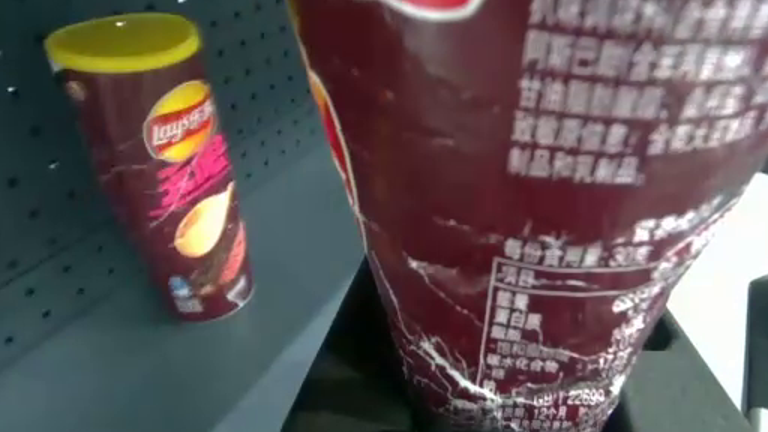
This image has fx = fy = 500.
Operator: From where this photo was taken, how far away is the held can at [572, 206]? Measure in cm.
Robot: approx. 4.5 cm
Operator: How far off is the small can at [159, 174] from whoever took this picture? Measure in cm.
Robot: approx. 28.2 cm
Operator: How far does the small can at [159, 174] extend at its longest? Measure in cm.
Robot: approx. 20.1 cm
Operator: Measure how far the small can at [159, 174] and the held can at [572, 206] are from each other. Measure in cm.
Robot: approx. 29.9 cm
